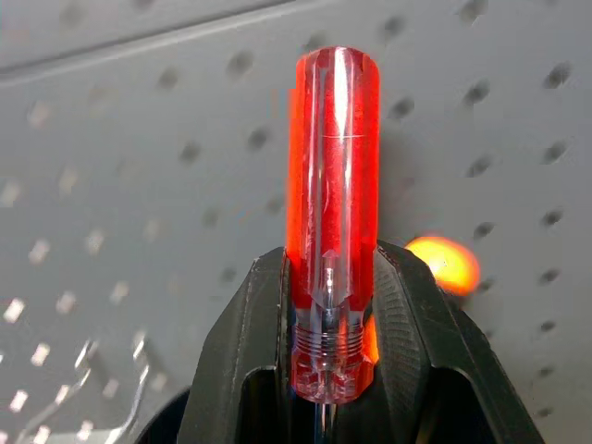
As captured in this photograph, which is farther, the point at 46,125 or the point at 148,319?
the point at 148,319

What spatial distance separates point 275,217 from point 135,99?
0.211 feet

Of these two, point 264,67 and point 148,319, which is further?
point 148,319

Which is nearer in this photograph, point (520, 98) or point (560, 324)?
point (520, 98)

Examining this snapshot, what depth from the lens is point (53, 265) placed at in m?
0.150

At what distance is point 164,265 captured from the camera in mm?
146

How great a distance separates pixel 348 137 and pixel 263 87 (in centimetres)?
4.8

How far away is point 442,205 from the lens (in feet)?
0.447

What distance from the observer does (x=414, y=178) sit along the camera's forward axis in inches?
5.22

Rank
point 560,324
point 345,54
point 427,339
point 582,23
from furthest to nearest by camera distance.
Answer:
point 560,324 → point 582,23 → point 345,54 → point 427,339

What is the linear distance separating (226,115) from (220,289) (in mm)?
69

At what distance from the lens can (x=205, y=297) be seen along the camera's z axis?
150mm

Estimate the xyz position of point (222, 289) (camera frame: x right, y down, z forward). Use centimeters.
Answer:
(-3.0, 2.8, 14.9)

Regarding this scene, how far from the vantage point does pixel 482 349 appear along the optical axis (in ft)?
0.203

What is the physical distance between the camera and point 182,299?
0.151 m

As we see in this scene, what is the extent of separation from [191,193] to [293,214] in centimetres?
5.7

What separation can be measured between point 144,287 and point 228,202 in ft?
0.175

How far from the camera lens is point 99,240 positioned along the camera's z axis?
14.4 cm

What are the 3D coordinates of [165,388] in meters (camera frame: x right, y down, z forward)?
(-0.061, 0.078, 0.168)

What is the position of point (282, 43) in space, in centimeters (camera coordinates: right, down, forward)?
(-0.4, -5.8, 11.7)

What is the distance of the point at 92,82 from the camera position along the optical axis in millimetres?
123

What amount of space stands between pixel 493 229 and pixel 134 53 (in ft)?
0.475

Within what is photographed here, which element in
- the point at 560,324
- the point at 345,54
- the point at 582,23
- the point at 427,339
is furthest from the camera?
the point at 560,324
